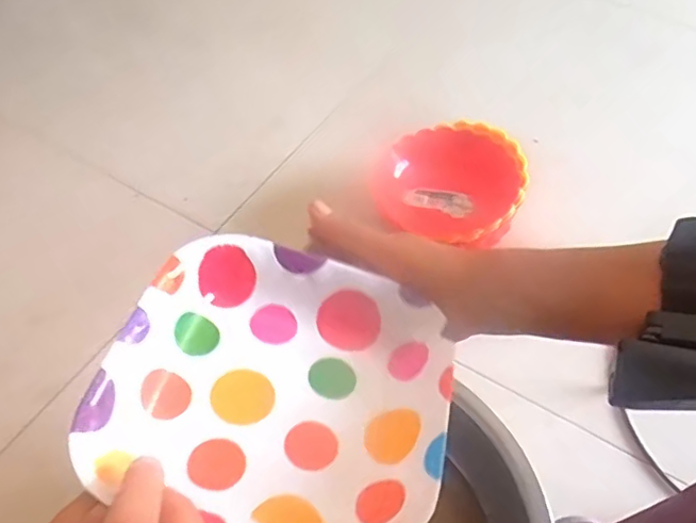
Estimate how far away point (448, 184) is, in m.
0.77
